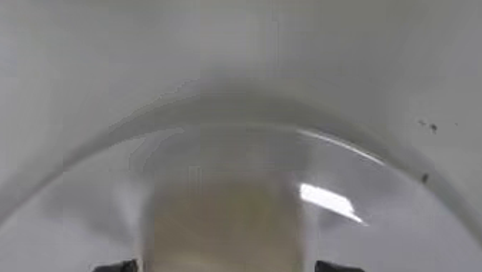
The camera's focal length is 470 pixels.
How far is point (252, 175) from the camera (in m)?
0.24
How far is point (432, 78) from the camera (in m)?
0.28
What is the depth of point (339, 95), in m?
0.27
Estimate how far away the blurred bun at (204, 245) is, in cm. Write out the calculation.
Real span: about 8.5 cm
Endpoints: (142, 245), (303, 245)
Apparent span = 303 - 142 = 161 px
Depth = focal length * real span / apparent span = 470 * 8.5 / 161 = 24.8 cm
